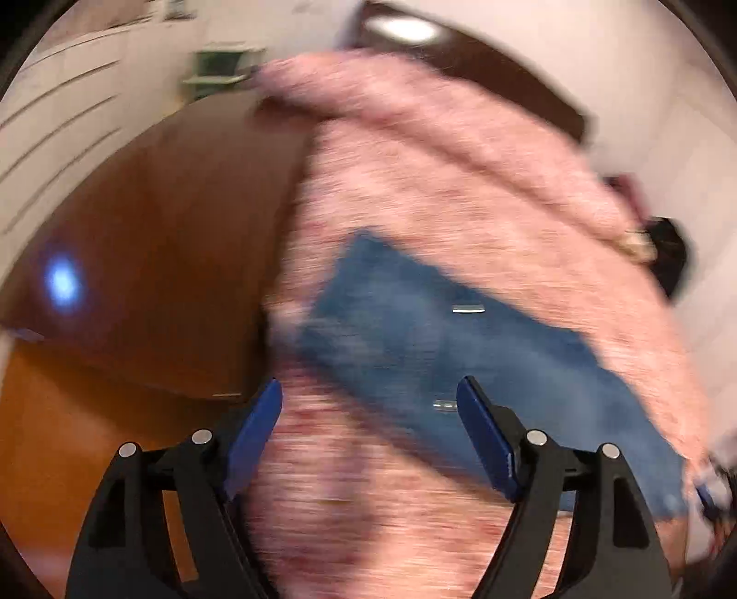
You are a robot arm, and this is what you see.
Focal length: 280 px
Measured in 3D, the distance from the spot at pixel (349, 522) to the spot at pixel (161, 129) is 67cm.
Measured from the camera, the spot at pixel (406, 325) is 23cm away.
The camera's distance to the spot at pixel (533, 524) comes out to 4cm.
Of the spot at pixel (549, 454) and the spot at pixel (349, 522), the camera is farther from the spot at pixel (349, 522).
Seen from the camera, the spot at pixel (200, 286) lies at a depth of 21cm.
